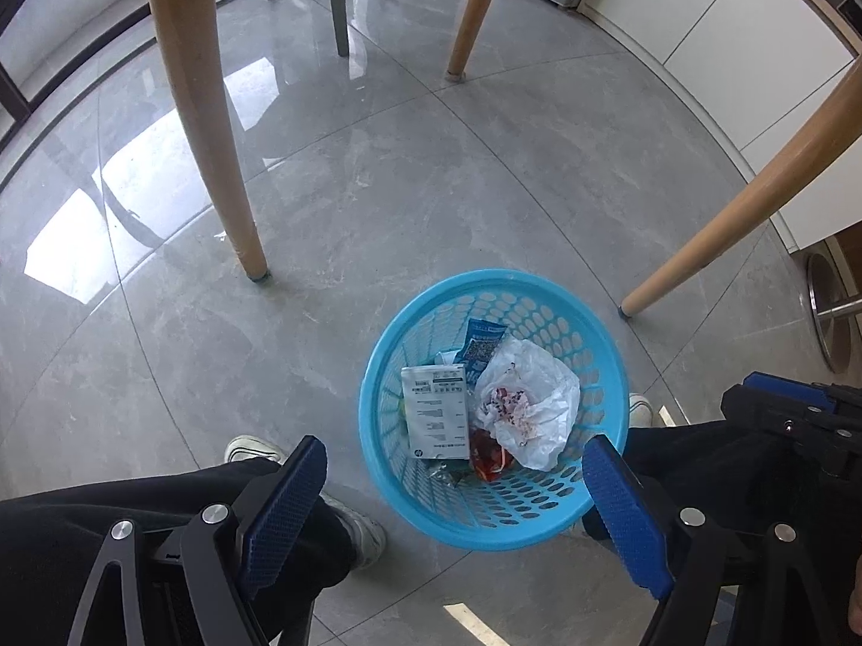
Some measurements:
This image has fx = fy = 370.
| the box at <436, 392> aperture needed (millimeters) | 74 |
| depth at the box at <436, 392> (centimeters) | 43 |
